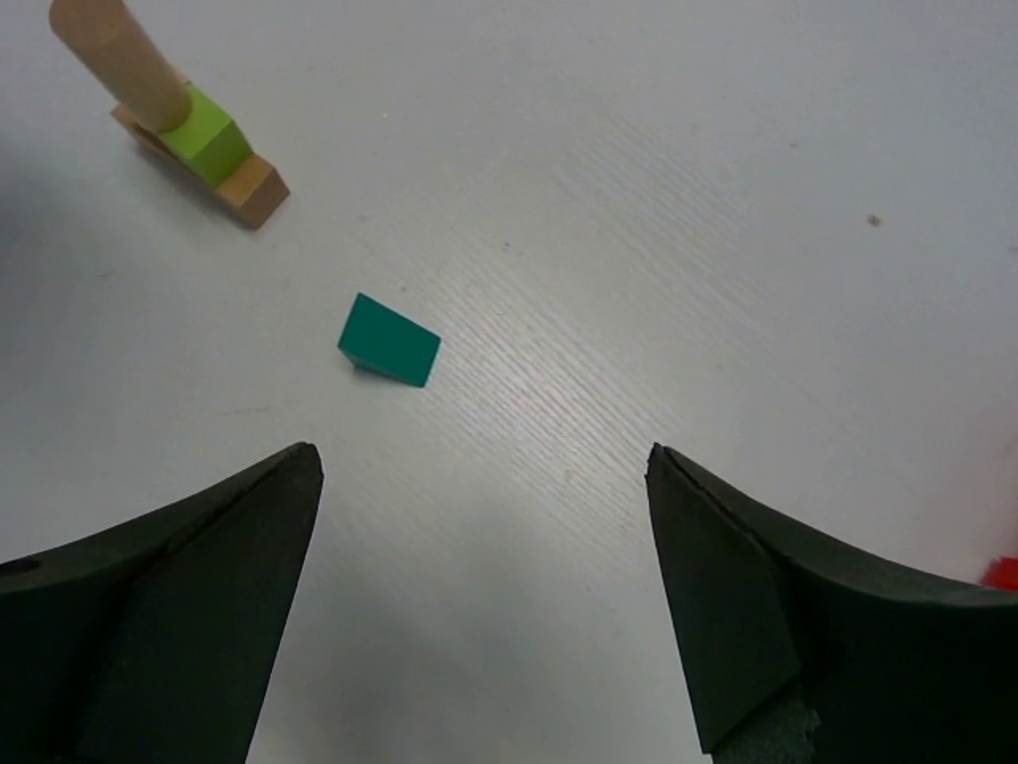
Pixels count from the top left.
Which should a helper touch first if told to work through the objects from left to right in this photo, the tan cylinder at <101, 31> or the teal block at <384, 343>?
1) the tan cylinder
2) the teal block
1) the tan cylinder
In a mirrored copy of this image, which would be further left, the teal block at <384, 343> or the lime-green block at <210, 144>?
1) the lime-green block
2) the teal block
2) the teal block
